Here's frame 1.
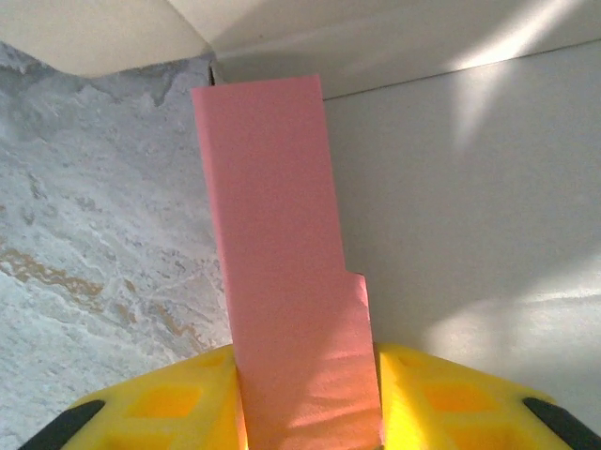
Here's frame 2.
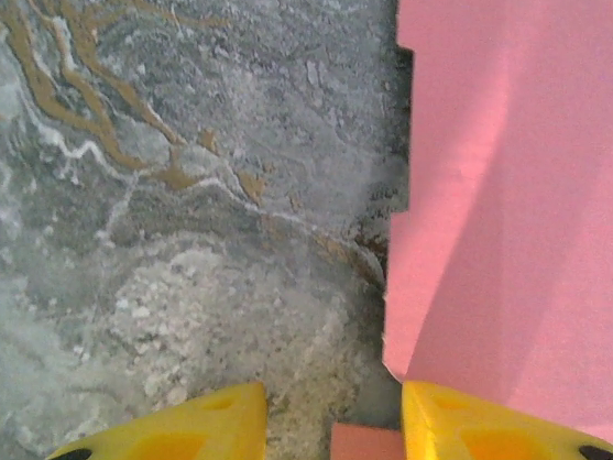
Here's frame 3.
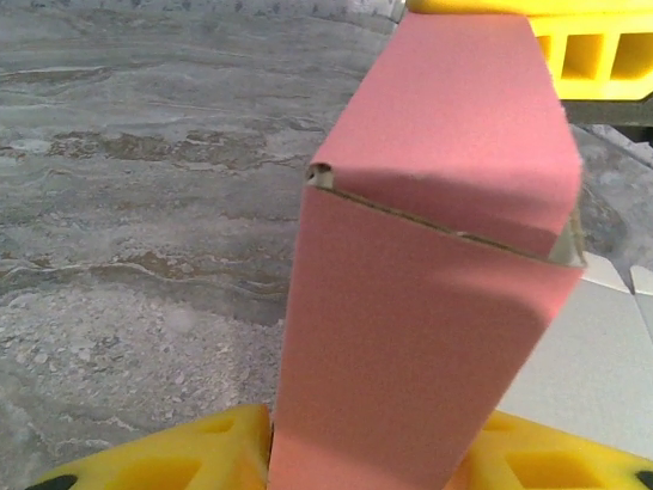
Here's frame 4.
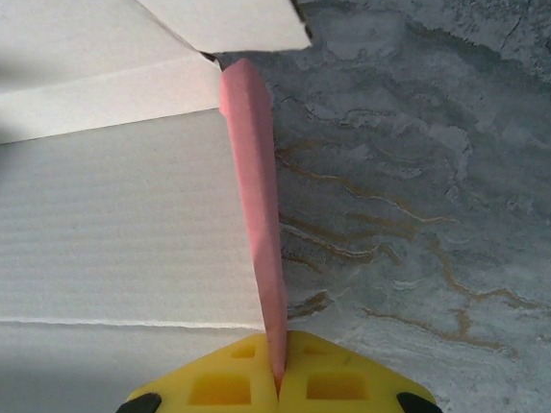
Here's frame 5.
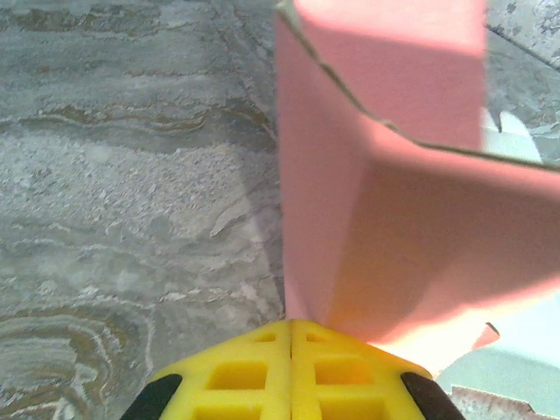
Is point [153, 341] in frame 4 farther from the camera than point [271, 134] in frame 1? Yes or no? Yes.
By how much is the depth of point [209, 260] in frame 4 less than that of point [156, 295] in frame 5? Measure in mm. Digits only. 23
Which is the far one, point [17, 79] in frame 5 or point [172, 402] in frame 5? point [17, 79] in frame 5
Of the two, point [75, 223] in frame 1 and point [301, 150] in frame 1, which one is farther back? point [75, 223] in frame 1
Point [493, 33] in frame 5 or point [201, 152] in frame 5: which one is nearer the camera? point [201, 152] in frame 5
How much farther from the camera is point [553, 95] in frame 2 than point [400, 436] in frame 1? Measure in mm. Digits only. 41
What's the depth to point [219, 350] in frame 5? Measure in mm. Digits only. 72
